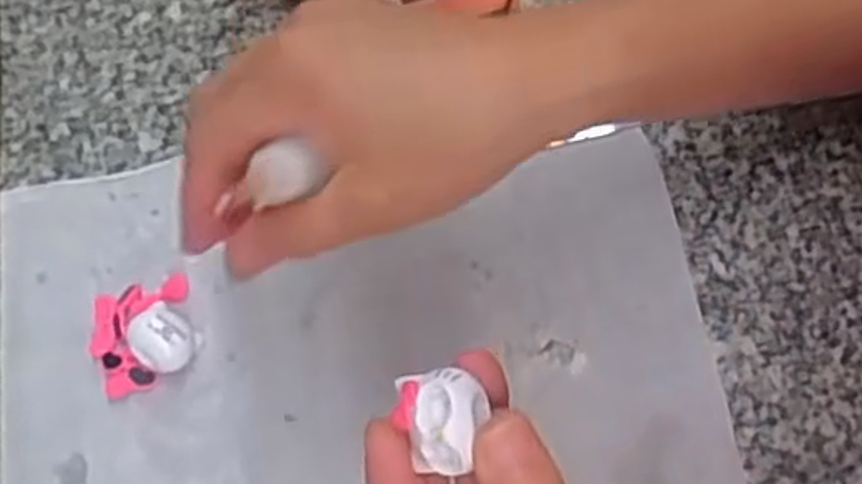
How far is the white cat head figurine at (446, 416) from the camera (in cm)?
24.8
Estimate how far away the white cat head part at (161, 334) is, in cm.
39.2
